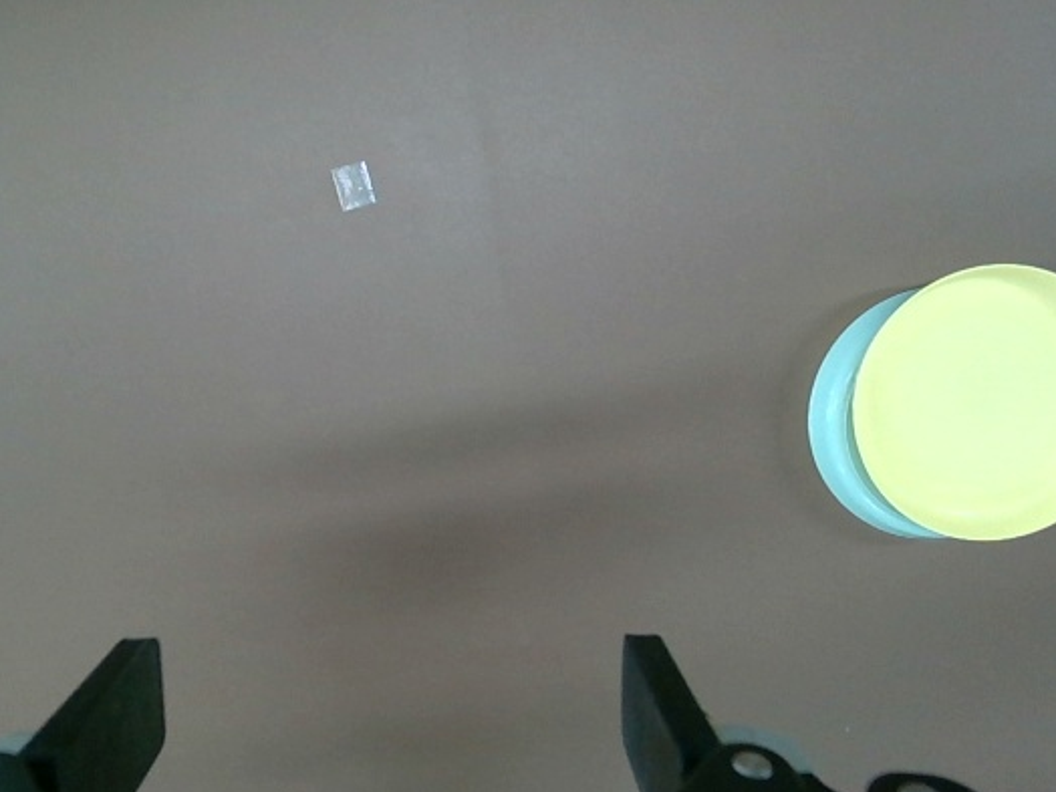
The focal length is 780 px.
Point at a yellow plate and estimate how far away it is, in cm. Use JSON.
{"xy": [966, 402], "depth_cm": 48.5}
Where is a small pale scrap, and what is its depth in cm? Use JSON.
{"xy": [351, 180], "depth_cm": 53.0}
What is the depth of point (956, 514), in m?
0.492
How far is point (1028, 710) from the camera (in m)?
0.574
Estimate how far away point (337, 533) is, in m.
0.567
